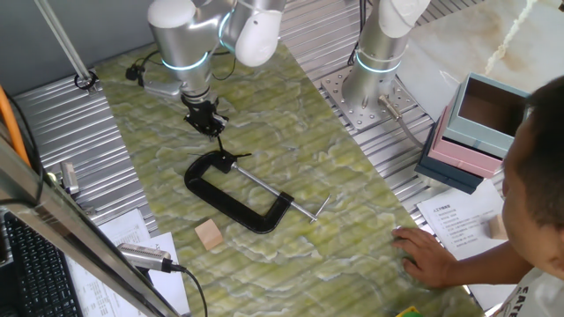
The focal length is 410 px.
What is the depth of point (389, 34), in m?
1.003
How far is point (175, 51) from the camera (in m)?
0.842
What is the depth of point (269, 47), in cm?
83.2
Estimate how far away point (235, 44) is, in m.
0.807
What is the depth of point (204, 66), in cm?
91.4
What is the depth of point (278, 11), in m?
0.786
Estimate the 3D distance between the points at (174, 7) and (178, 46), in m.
0.086
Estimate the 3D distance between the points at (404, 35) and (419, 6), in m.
0.094
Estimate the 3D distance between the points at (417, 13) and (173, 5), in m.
0.558
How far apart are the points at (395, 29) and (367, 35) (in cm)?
8.1
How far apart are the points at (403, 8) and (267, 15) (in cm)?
34.7
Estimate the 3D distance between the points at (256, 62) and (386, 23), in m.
0.349
